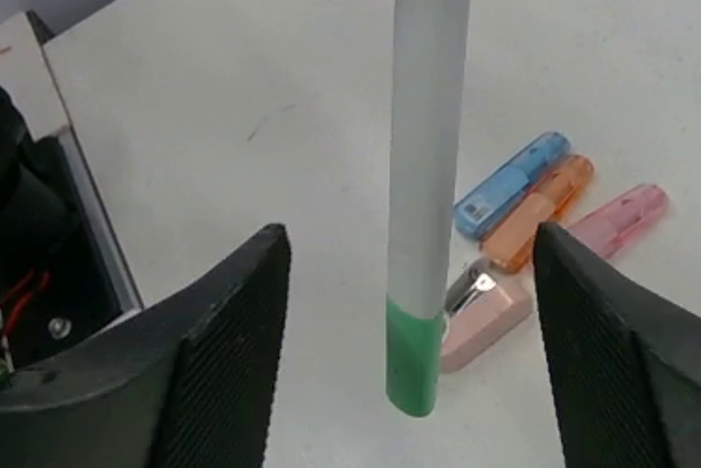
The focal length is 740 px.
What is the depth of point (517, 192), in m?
0.427
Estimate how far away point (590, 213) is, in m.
0.418
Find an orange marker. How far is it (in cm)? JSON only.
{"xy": [509, 245], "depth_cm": 40.4}
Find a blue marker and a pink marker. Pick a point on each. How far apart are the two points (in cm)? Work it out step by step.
Blue marker: at (481, 209), depth ≈ 42.4 cm
Pink marker: at (625, 219), depth ≈ 39.8 cm
Gap across the image ≈ 7.6 cm
Depth gap = 42.4 − 39.8 = 2.6 cm
Distance = √(gap across the image² + depth gap²) = √(7.6² + 2.6²) = 8.0 cm
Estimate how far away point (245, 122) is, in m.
0.540
